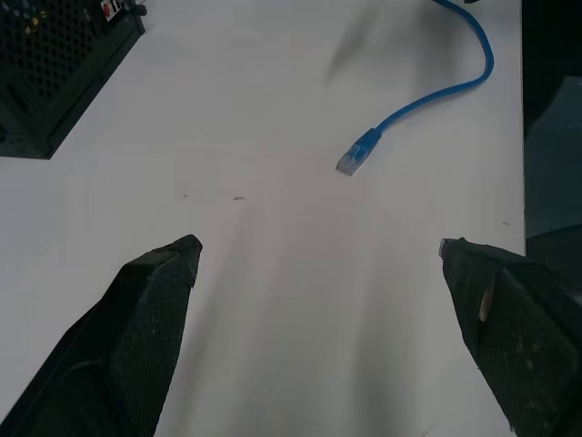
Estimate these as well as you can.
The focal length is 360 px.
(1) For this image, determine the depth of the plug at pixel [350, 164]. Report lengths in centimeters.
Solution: 22.6 centimeters.
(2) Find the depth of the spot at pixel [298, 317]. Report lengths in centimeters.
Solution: 17.9 centimeters.
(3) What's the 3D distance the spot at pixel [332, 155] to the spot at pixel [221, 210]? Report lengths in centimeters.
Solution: 8.2 centimeters.
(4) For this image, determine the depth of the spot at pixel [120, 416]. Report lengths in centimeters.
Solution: 6.1 centimeters.
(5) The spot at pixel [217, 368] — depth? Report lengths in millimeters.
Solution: 166 millimeters.
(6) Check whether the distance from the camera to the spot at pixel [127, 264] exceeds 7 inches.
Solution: No.
